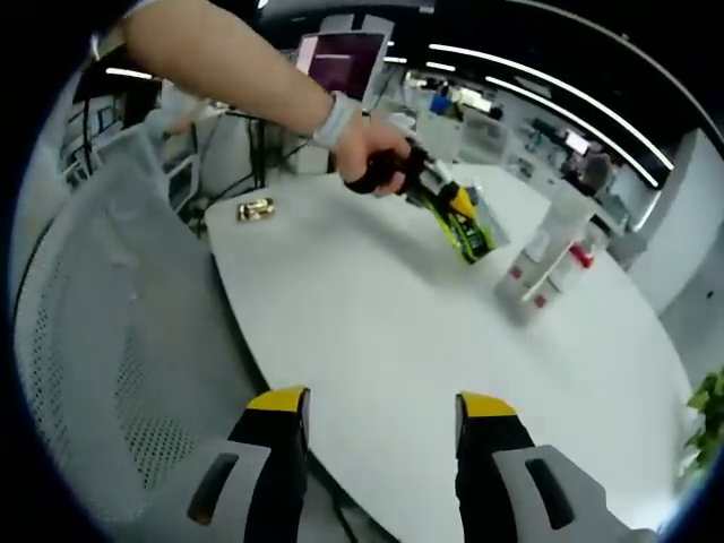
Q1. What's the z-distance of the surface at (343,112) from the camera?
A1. The surface at (343,112) sits about 20.5 centimetres away.

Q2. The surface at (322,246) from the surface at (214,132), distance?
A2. Close to 150.3 centimetres.

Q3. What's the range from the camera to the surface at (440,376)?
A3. About 22.4 centimetres.

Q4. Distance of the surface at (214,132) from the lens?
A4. Estimated at 103.4 centimetres.

